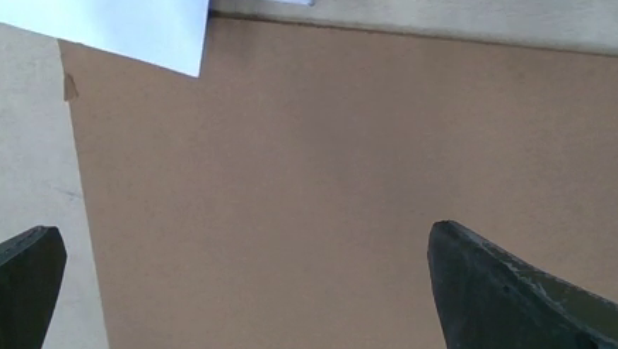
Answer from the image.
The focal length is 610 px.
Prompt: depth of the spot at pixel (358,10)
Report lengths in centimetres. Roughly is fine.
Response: 19 cm

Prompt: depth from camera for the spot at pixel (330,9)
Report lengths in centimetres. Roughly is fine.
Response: 19 cm

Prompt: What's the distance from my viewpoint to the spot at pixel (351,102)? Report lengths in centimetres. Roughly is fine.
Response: 21 cm

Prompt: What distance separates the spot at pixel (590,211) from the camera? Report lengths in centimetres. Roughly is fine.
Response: 21 cm

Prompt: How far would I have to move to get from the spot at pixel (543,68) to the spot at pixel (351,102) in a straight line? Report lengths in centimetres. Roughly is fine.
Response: 6 cm

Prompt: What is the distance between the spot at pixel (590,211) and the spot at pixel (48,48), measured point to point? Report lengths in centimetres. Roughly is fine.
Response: 20 cm

